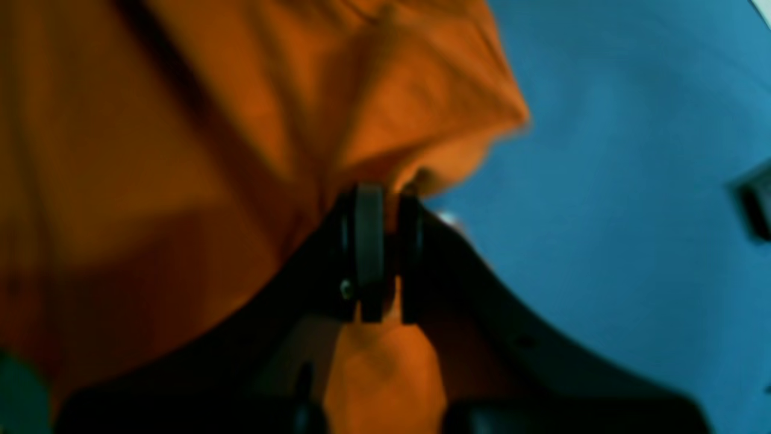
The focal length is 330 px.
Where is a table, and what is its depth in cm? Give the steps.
Location: (632, 181)
Endpoints: (456, 217), (739, 217)
Size in the image = 739 - 456 = 283 px
Actual size: about 16.9 cm
Distance = focal length * actual size / size in the image = 330 * 16.9 / 283 = 19.7 cm
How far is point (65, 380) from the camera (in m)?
0.13
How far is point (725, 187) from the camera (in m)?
0.19
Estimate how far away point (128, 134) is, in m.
0.13
